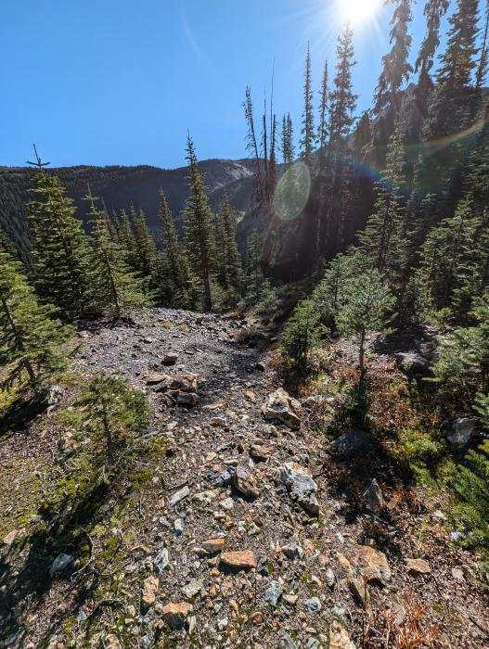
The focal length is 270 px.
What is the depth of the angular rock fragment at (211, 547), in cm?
444.1
